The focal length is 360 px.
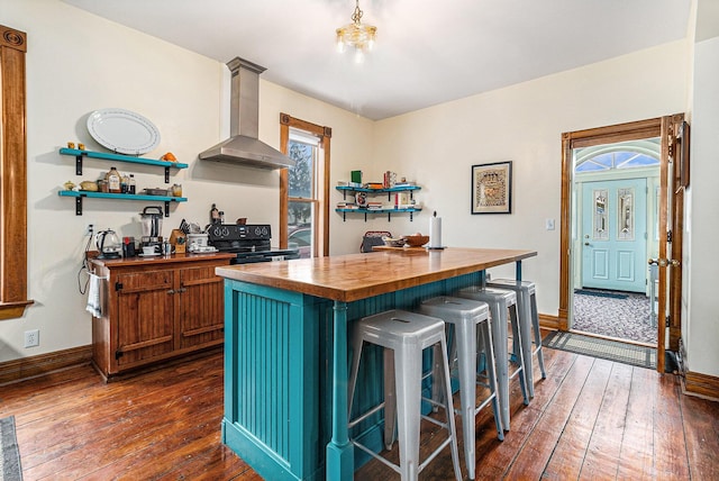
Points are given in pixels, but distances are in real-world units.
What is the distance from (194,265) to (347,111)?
10.8ft

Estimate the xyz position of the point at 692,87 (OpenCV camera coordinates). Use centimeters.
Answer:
(236, -109, 253)

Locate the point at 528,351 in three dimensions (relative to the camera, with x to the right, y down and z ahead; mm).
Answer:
(1116, 731, 2354)

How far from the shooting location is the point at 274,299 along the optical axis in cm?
152

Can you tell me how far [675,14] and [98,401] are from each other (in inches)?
201

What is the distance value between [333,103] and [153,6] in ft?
8.09

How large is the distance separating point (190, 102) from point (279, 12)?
1346 millimetres

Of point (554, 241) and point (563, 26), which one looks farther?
point (554, 241)

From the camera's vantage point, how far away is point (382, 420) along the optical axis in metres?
1.84

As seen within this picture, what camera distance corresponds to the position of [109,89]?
9.96ft

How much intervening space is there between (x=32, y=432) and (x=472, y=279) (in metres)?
2.82

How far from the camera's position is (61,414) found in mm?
2152

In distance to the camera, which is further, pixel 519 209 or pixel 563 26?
pixel 519 209

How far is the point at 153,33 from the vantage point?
3.21m

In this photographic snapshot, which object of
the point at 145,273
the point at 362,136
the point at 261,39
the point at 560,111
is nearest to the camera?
the point at 145,273

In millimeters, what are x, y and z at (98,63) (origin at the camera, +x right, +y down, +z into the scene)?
(-2177, -1474, 2971)

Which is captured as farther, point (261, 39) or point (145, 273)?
point (261, 39)

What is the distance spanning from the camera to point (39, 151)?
269 centimetres

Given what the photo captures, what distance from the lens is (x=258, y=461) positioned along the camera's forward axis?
1642mm

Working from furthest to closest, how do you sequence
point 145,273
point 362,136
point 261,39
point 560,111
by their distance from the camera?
point 362,136
point 560,111
point 261,39
point 145,273

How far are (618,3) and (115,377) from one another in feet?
15.3

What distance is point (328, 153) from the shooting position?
494cm

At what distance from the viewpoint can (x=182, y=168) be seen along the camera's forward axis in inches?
135
